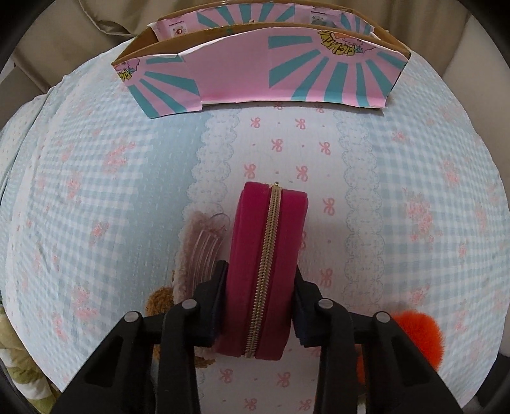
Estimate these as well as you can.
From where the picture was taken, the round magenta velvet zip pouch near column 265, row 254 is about 8.8 cm away.
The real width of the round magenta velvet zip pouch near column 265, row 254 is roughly 3.1 cm.
